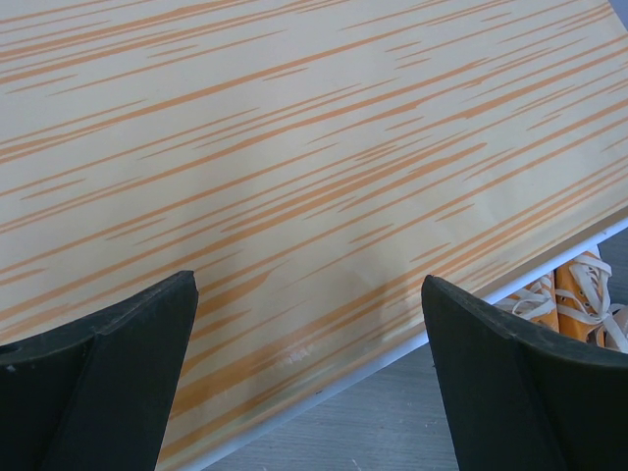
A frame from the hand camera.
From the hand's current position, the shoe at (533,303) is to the right.
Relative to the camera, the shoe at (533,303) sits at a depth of 47.5 cm.
